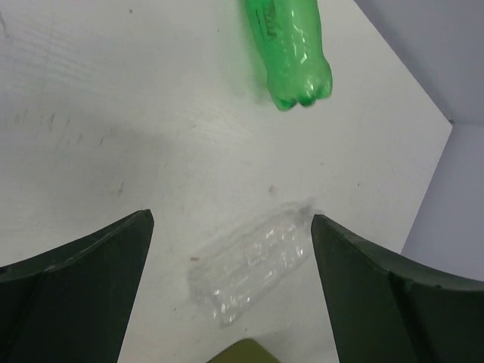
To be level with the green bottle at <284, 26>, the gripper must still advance 183 millimetres.
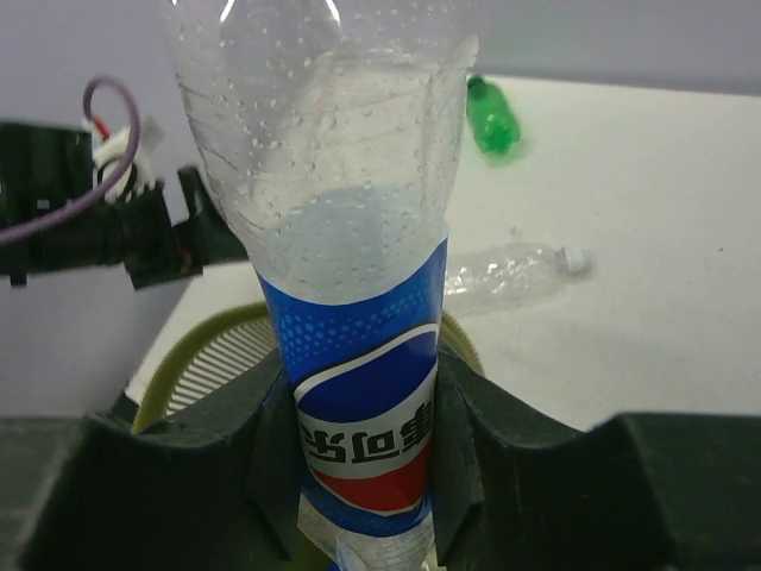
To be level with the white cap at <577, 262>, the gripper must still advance 277 millimetres.
